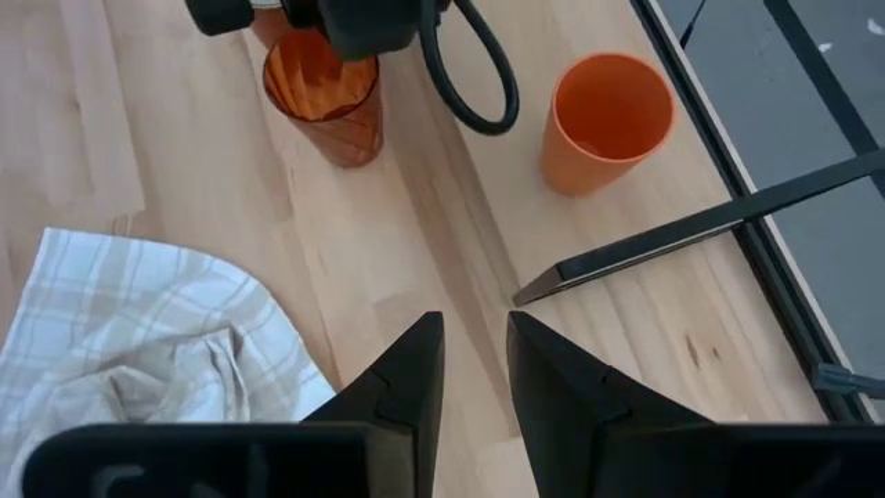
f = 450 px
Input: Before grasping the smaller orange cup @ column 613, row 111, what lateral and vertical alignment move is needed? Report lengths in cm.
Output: right by 12.0 and up by 3.7
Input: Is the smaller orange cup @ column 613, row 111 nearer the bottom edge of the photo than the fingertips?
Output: no
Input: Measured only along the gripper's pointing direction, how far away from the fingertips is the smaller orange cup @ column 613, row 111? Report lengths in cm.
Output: 26.0
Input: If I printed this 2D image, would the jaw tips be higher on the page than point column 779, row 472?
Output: yes
